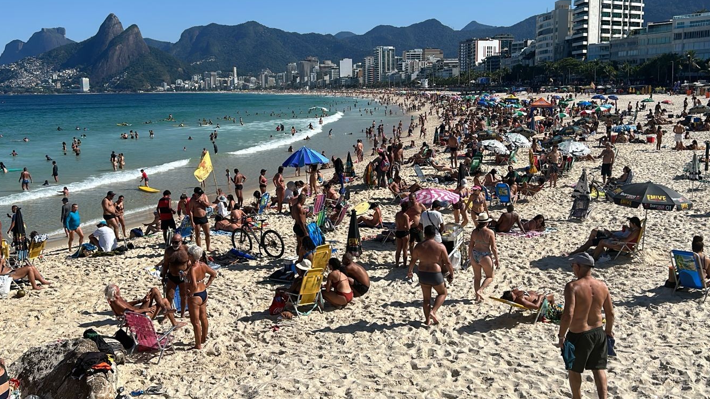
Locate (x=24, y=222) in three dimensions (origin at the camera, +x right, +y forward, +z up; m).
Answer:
(-9.26, 15.74, -0.64)

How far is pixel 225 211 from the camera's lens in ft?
41.6

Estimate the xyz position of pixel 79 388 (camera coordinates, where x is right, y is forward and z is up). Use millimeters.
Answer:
(-2424, 4977, -1655)

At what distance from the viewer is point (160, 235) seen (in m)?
12.0

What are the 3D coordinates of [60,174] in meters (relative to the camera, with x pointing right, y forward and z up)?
(-13.22, 25.18, 1.11)

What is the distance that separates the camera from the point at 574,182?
1571cm

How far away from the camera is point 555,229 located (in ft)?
35.1

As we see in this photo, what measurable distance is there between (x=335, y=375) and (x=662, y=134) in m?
21.2

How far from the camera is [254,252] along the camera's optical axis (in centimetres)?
1014

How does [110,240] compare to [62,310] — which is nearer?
[62,310]

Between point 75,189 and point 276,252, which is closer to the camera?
point 276,252

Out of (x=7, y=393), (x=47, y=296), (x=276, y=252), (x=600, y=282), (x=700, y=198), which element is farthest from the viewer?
(x=700, y=198)

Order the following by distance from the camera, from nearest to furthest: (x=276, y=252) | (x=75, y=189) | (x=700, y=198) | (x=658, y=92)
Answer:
(x=276, y=252)
(x=700, y=198)
(x=75, y=189)
(x=658, y=92)

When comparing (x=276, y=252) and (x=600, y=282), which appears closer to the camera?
(x=600, y=282)

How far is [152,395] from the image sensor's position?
546 centimetres

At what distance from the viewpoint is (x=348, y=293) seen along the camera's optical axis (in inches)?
290

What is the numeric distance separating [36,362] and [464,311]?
15.5ft

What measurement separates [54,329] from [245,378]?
3137 millimetres

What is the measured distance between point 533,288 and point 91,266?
7378 millimetres

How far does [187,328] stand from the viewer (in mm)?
6992

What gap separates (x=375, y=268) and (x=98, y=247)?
17.9ft

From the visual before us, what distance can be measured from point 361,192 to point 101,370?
11510 millimetres

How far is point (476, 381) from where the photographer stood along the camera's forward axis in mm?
5188
